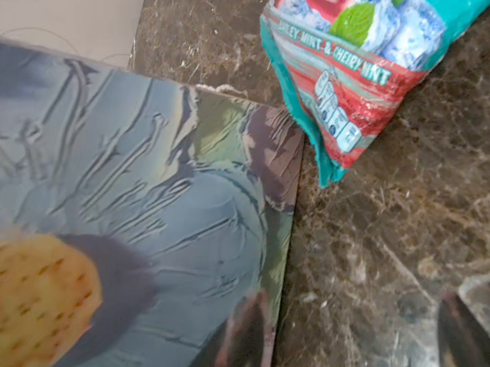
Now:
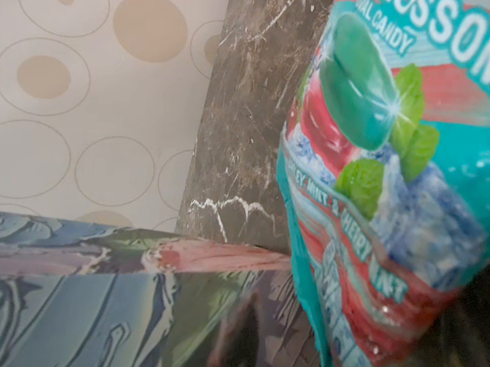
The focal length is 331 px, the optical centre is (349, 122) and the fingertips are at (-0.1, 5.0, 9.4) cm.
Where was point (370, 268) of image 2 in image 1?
[363, 71]
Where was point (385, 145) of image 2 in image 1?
out of view
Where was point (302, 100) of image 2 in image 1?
out of view
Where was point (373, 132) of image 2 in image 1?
out of view
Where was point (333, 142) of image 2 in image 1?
out of view
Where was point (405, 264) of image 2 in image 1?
[391, 58]
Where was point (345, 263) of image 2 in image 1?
[339, 78]
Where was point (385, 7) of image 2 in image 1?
out of view
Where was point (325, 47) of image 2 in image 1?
out of view
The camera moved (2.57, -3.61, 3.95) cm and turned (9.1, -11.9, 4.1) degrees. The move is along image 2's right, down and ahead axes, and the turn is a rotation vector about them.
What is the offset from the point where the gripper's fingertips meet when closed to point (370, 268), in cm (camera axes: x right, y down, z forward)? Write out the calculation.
Same point in image 1: (363, 71)
Lens distortion: small, but non-square pixels can throw off triangulation
Depth by eye ≈ 8.9 cm
Right of the camera ≈ 0.6 cm
Down from the camera ≈ 3.7 cm
From the fingertips = (right, down, depth) - fingertips = (0.6, 3.7, 8.9) - (-0.1, 5.0, 9.4) = (0.7, -1.3, -0.5) cm
Between the fingers? maybe
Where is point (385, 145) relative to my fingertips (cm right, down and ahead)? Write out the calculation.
Same point in image 1: out of view, so can't triangulate
Depth by eye ≈ 9.2 cm
Right of the camera = (x - centre x) * depth / focal length = (385 - 349) * 9.2 / 331 = 1.0 cm
Down from the camera = (y - centre y) * depth / focal length = (145 - 122) * 9.2 / 331 = 0.6 cm
From the fingertips = (right, down, depth) - fingertips = (1.0, 0.6, 9.2) - (-0.1, 5.0, 9.4) = (1.1, -4.4, -0.2) cm
Between the fingers? no
